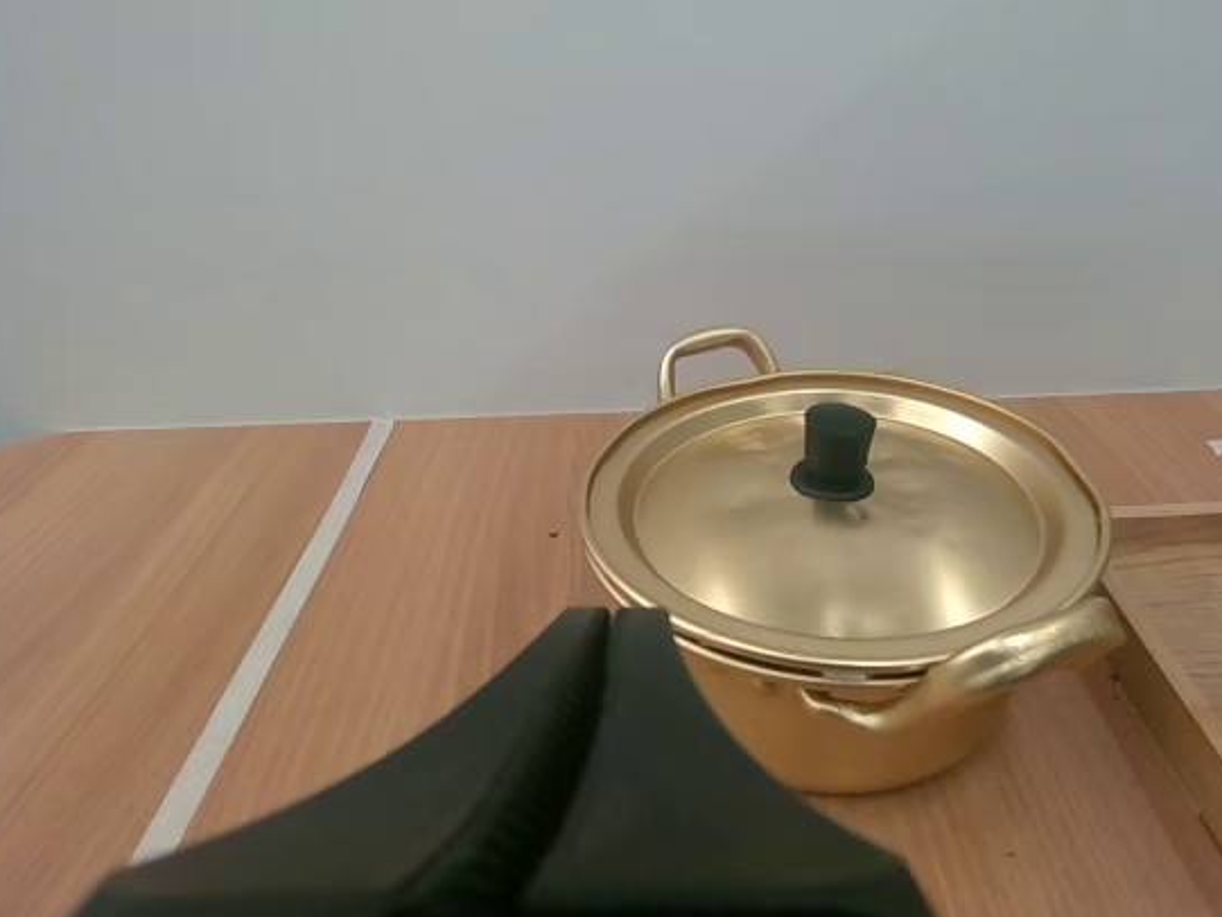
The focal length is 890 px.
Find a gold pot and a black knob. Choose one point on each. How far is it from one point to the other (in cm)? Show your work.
Gold pot: at (870, 552), depth ~ 26.0 cm
Black knob: at (832, 473), depth ~ 27.9 cm
Gap in the image plane ~ 2.4 cm
Depth gap = 27.9 - 26.0 = 1.9 cm
Distance = sqrt(gap in the image plane**2 + depth gap**2) = sqrt(2.4**2 + 1.9**2) = 3.1 cm
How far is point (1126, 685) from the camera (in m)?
0.307
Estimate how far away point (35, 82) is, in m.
0.400
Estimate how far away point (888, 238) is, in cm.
45.7
